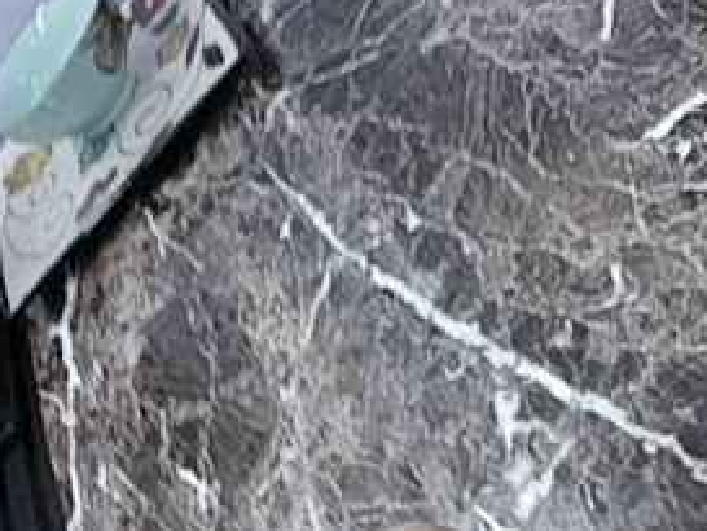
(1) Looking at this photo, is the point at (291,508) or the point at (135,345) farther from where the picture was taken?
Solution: point at (135,345)
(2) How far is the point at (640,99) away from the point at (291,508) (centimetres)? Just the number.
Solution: 19.2
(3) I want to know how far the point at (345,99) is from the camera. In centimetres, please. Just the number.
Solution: 40.8
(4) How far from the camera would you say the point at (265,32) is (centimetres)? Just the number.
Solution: 49.2
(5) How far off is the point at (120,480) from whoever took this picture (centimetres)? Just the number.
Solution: 38.3
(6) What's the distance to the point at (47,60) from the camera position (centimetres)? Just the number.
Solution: 54.6
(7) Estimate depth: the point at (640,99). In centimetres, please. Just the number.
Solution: 29.6
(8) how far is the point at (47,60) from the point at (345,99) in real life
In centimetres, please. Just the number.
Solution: 24.5
